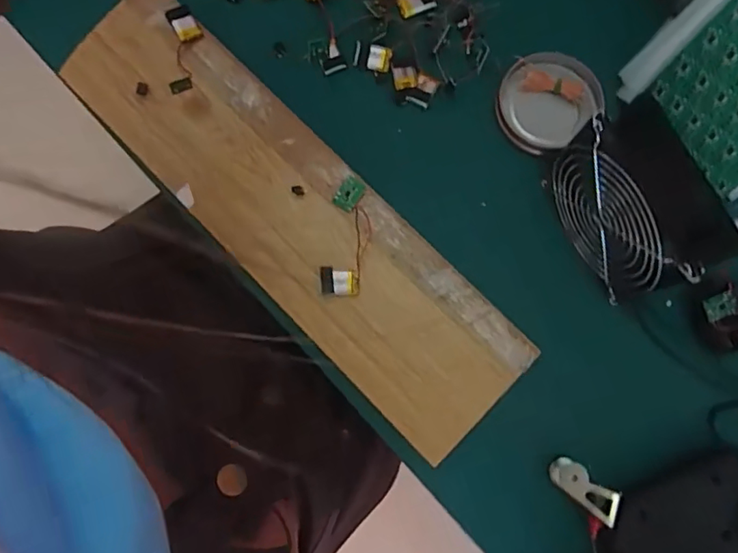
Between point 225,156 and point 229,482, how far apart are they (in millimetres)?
269

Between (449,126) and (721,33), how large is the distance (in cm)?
21.0

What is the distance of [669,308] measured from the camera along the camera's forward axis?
431 mm

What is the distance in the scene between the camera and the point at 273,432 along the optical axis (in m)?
0.337

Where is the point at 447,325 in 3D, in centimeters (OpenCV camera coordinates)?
(6.1, 3.8, 42.5)

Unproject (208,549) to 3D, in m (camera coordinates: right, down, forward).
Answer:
(-0.074, 0.127, 0.265)

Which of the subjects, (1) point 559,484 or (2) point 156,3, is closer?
(1) point 559,484

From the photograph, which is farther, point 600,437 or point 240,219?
point 240,219

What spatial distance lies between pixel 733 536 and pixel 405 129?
1.260 feet

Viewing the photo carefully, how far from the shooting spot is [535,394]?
425 millimetres

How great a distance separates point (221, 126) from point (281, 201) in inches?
3.42

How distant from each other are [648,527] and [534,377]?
0.123 meters

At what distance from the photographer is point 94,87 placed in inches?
18.50

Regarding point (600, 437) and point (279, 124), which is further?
point (279, 124)

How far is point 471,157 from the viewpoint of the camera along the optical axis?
1.490 feet

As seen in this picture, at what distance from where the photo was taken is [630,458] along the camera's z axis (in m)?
0.400

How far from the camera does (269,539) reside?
29.6cm

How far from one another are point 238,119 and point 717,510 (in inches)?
18.23

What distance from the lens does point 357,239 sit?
43.8cm

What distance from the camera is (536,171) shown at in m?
0.449

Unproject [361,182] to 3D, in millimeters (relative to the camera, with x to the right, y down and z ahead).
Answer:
(-6, -78, 448)
